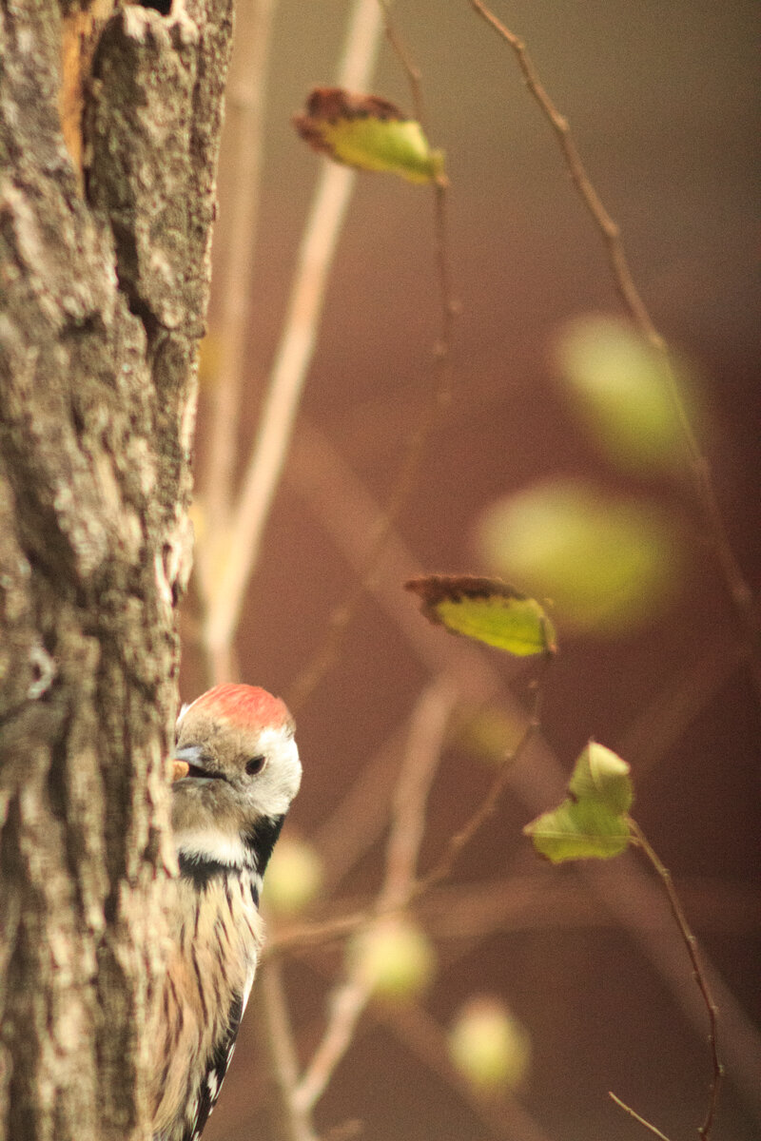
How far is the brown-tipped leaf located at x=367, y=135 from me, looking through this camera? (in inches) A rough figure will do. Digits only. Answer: 10
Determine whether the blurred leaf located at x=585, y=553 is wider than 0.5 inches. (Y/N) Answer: Y
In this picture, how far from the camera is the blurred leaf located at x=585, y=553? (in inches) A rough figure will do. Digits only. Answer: 12
